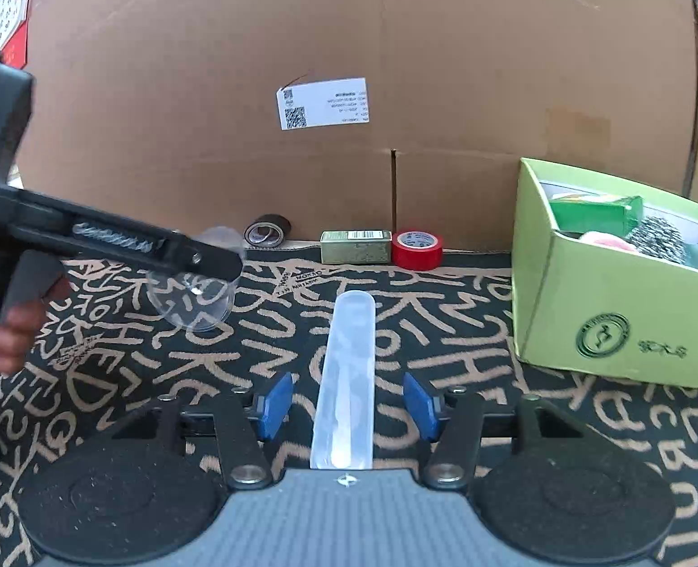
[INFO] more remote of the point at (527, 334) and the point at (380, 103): the point at (380, 103)
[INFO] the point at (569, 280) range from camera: 13.5 centimeters
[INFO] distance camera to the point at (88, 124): 30.1 centimeters
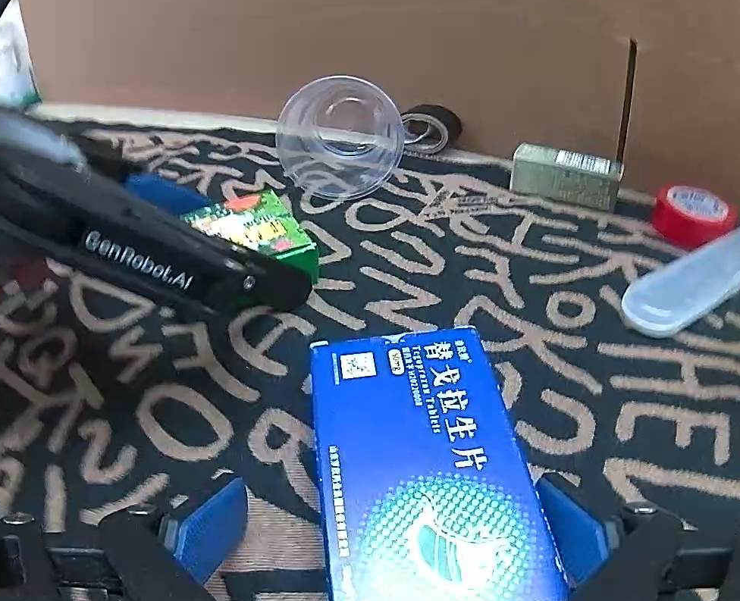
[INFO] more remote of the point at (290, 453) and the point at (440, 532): the point at (290, 453)
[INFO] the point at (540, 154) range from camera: 30.1 centimeters
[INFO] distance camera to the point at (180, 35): 43.2 centimeters
